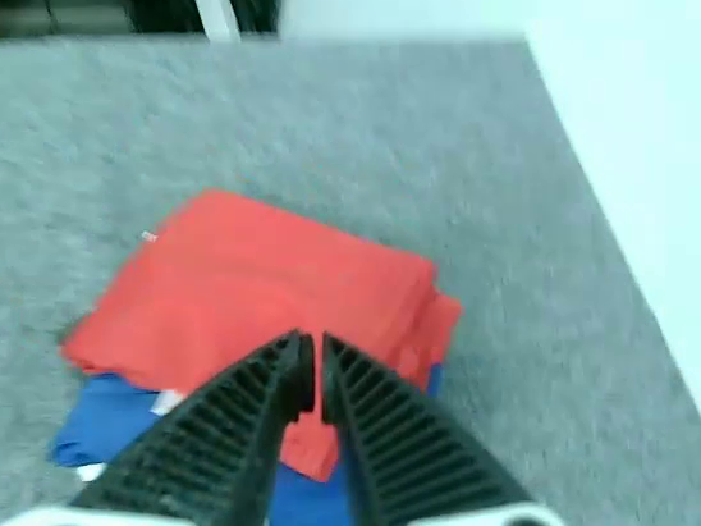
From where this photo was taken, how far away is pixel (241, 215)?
Maybe 32.4cm.

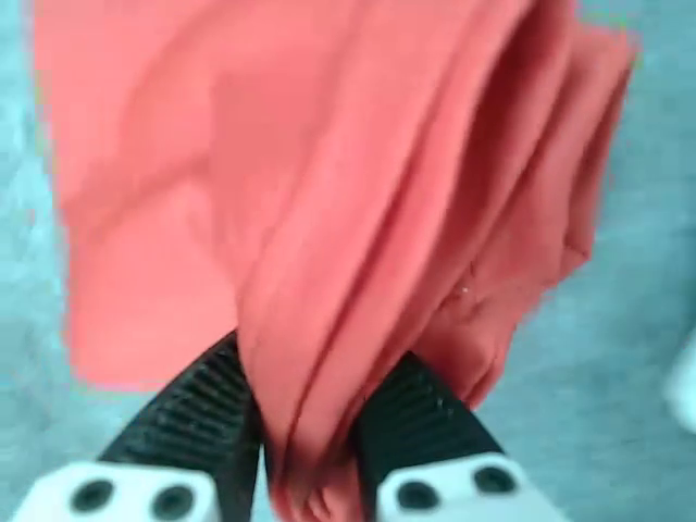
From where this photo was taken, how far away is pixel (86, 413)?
Maybe 21.3cm.

